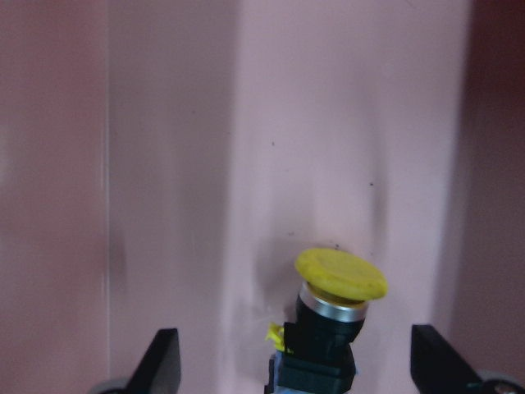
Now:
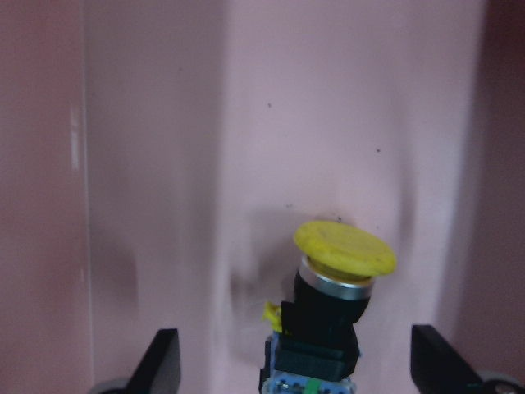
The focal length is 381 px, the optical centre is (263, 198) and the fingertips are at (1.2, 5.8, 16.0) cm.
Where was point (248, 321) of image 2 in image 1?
[254, 340]
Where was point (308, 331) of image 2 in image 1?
[308, 350]
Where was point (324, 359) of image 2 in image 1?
[323, 376]
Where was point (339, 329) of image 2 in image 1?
[336, 348]
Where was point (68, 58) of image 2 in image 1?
[93, 103]
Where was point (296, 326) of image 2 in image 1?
[297, 345]
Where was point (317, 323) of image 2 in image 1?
[317, 343]
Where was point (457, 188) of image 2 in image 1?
[444, 218]
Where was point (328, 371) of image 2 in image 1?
[327, 387]
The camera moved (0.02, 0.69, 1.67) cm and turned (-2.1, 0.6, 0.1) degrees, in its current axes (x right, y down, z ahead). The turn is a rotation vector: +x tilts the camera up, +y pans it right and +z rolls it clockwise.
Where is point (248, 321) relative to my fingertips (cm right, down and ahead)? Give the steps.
Same point in image 1: (254, 340)
Lens distortion: small
Without the rotation = (254, 340) rotated by (2.1, -0.6, -0.1) degrees = (250, 324)
Shift in y = 324 − 321 = 3 px, too small to triangulate
Estimated depth ≈ 17.2 cm
Right of the camera = (x − centre x) × depth ÷ focal length = (248 − 263) × 17.2 ÷ 381 = -0.7 cm
Down from the camera = (y − centre y) × depth ÷ focal length = (321 − 198) × 17.2 ÷ 381 = 5.6 cm
From the fingertips = (right, down, depth) − fingertips = (-0.7, 5.6, 17.2) − (1.2, 5.8, 16.0) = (-1.9, -0.2, 1.2) cm
Between the fingers? maybe
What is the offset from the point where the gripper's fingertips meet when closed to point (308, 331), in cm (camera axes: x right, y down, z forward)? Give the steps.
Same point in image 1: (308, 350)
Lens distortion: small
Without the rotation = (308, 350) rotated by (2.1, -0.6, -0.1) degrees = (304, 334)
Shift in x = 304 − 308 = -4 px, too small to triangulate
Estimated depth ≈ 14.4 cm
Right of the camera = (x − centre x) × depth ÷ focal length = (308 − 263) × 14.4 ÷ 381 = 1.7 cm
Down from the camera = (y − centre y) × depth ÷ focal length = (331 − 198) × 14.4 ÷ 381 = 5.0 cm
From the fingertips = (right, down, depth) − fingertips = (1.7, 5.0, 14.4) − (1.2, 5.8, 16.0) = (0.5, -0.8, -1.6) cm
Between the fingers? yes
